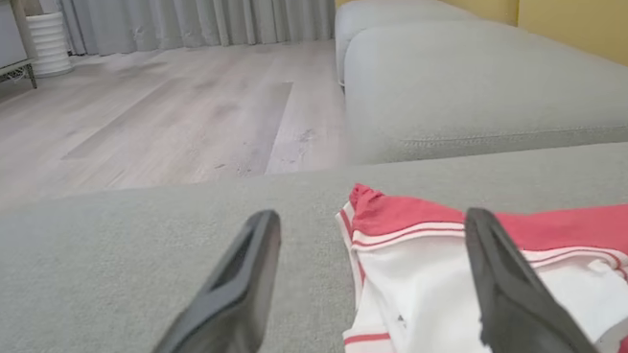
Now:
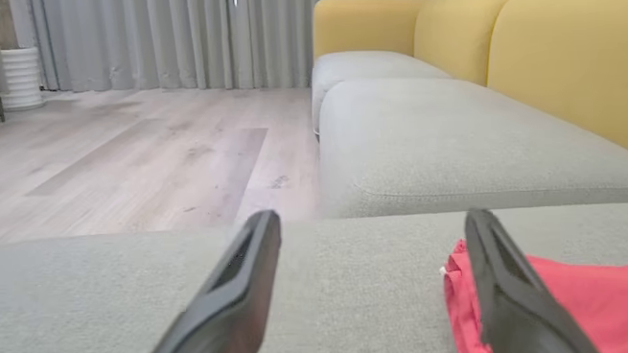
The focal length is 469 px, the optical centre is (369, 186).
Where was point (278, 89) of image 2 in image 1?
[301, 42]
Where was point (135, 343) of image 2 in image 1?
[167, 290]
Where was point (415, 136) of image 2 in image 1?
[443, 79]
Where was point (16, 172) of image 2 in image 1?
[52, 136]
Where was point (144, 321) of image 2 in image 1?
[175, 268]
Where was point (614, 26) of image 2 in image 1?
out of view
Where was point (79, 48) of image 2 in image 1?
[101, 11]
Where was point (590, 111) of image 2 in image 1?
out of view
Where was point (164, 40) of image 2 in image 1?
out of view
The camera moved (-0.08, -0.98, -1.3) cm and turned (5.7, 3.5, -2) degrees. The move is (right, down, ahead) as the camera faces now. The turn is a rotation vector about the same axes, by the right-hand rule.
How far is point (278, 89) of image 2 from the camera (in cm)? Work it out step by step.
Same point in image 1: (301, 42)
Lens distortion: small
Without the rotation = (301, 42) rotated by (-5.7, -3.5, 2) degrees = (278, 88)
Shift in y = 88 - 89 = -1 px, too small to triangulate
Estimated depth ≈ 351.6 cm
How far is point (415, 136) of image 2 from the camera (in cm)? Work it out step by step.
Same point in image 1: (443, 79)
Lens distortion: small
Without the rotation = (443, 79) rotated by (-5.7, -3.5, 2) degrees = (416, 130)
Shift in y = 130 - 136 = -6 px, too small to triangulate
Estimated depth ≈ 84.1 cm
